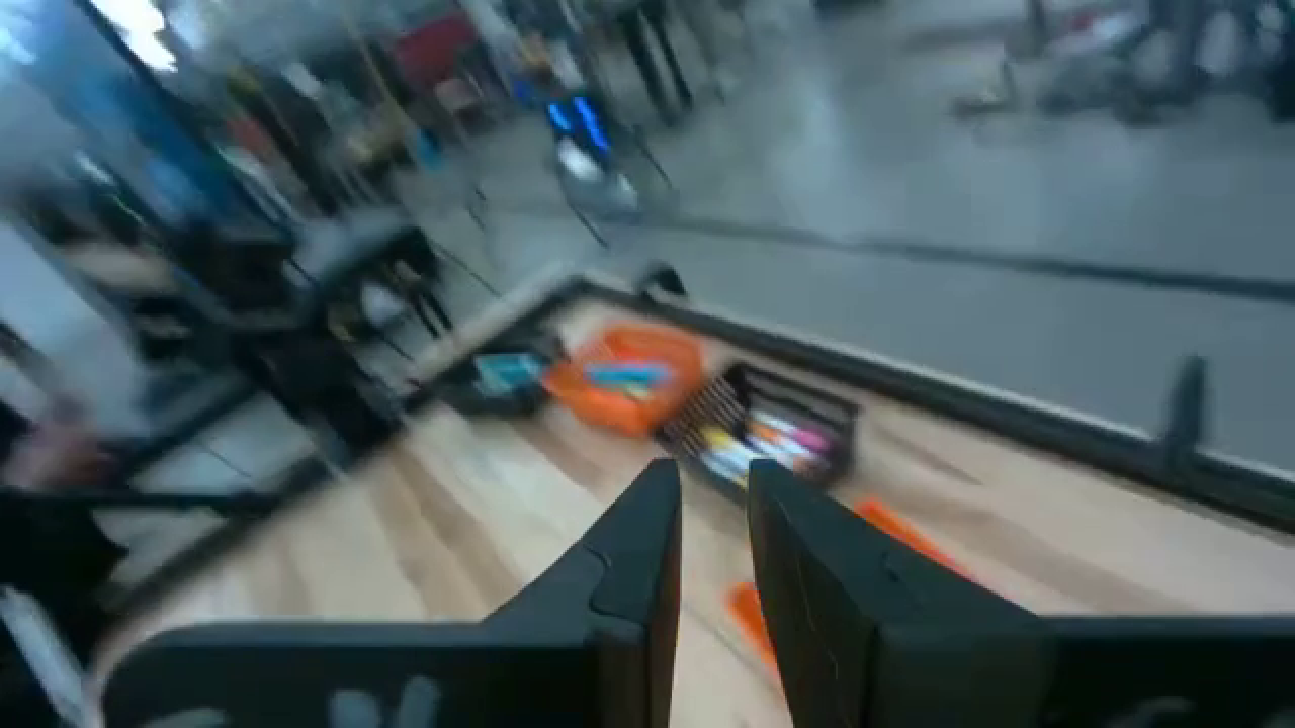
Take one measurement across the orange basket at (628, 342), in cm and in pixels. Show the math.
Actual size ≈ 13.3 cm
Edges: (583, 419), (673, 329)
Size in the image = √((673 - 583)² + (419 - 329)²) = 127 px
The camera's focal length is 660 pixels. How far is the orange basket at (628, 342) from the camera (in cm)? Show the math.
Depth = focal length × actual size / size in the image = 660 × 13.3 / 127 = 69.1 cm
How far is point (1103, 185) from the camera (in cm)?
218.2
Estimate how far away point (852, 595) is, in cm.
6.3
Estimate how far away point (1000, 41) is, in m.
3.617
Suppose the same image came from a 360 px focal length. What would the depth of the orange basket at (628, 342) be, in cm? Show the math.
Depth = focal length × actual size / size in the image = 360 × 13.3 / 127 = 37.7 cm
